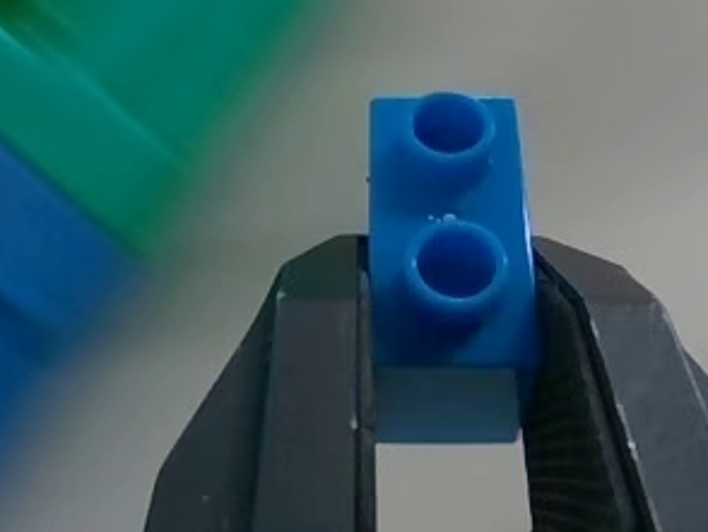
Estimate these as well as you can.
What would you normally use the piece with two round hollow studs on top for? It is normally used for building things by snapping it together with other toy bricks.
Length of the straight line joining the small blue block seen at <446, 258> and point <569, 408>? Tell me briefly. Just about 0.019 m.
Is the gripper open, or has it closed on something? Closed on a block
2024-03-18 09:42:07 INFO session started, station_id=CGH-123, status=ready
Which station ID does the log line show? CGH-123
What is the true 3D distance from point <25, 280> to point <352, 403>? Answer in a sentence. It comes to 0.069 m.
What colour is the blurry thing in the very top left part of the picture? It is green.
